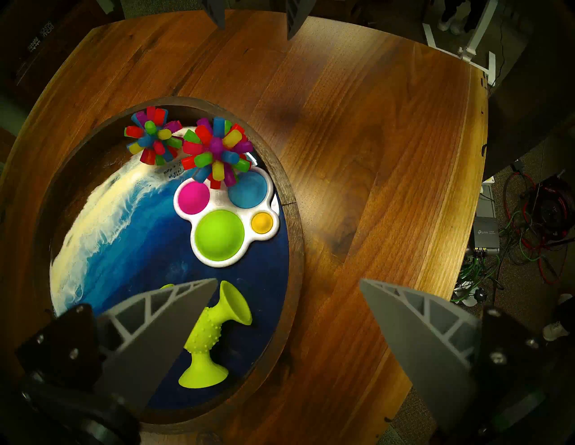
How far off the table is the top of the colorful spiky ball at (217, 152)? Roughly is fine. 9 cm
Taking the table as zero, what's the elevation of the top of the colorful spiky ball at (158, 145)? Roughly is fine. 8 cm
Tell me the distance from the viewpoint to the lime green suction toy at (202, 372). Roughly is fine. 19 cm
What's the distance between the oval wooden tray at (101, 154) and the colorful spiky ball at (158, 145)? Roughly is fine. 16 cm
